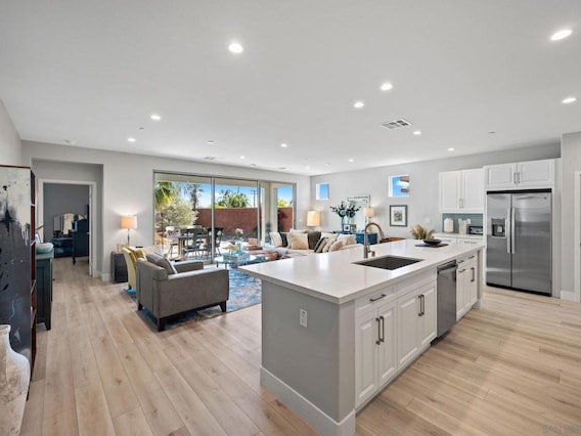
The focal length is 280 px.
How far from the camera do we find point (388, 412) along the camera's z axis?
197 cm

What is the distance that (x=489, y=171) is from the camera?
17.2 feet

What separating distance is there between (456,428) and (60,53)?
3961mm

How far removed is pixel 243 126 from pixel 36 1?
258cm

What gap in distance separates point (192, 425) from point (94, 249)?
5.62 m

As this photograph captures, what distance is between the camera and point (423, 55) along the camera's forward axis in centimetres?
224

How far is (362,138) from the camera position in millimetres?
4792

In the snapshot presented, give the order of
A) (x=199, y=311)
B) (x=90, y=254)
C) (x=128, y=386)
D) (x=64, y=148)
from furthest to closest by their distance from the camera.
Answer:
(x=90, y=254)
(x=64, y=148)
(x=199, y=311)
(x=128, y=386)

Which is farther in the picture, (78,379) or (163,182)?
(163,182)

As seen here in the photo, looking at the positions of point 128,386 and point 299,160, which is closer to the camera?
point 128,386

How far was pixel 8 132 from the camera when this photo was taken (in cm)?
370

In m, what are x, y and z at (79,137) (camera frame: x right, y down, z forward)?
(-3.53, -1.34, 4.72)

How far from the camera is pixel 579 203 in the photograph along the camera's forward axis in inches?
168

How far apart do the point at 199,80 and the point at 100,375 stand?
280cm

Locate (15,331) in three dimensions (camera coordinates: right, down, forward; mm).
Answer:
(-1942, 799, 1999)

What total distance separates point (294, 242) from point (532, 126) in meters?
5.18

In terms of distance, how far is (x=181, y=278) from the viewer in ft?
11.6

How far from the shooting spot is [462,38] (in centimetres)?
200

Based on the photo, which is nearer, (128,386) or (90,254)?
(128,386)

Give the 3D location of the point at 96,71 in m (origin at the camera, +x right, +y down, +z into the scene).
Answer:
(-1.73, -1.31, 2.51)

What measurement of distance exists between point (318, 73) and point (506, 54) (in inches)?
58.3

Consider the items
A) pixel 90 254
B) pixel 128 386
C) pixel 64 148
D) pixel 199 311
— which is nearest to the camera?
pixel 128 386

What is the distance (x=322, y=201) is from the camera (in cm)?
954
